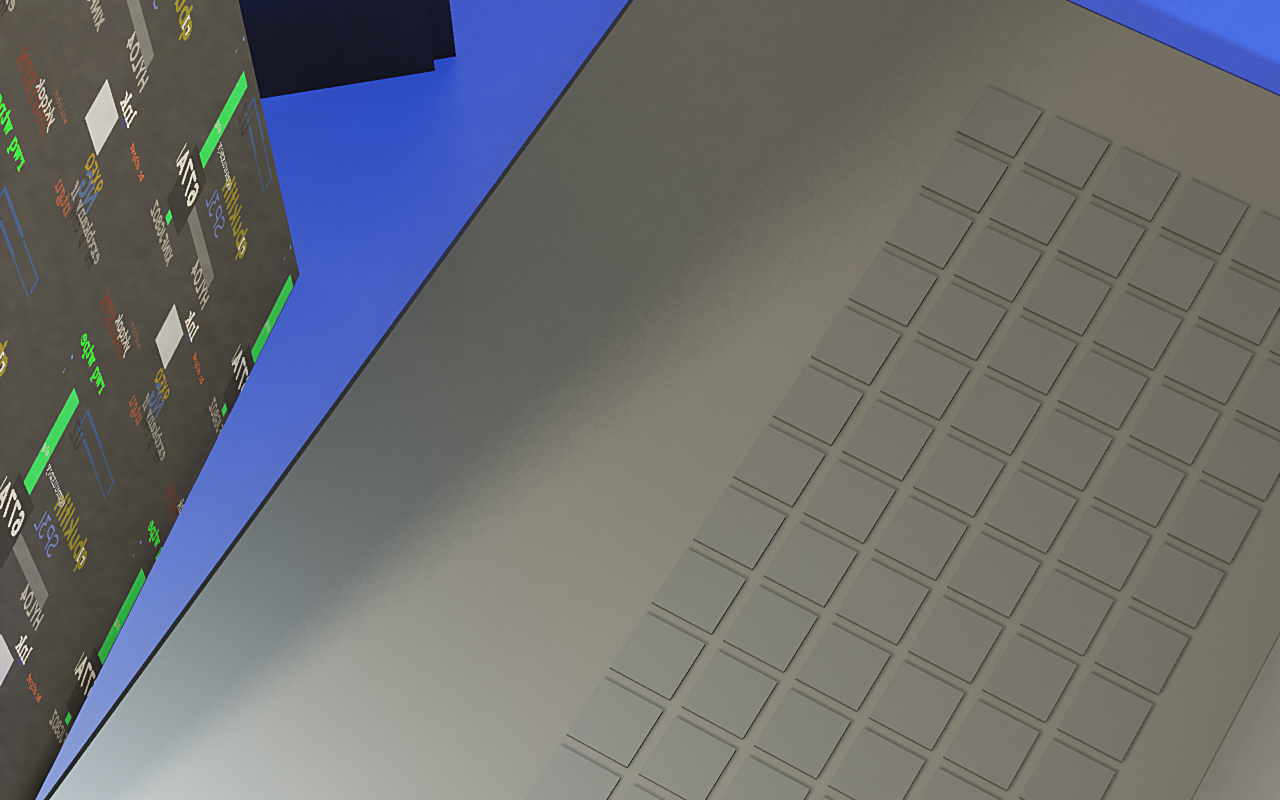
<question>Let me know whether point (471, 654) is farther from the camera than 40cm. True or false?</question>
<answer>True</answer>
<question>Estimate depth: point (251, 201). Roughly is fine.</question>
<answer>68cm</answer>
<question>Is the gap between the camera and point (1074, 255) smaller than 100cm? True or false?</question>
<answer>True</answer>
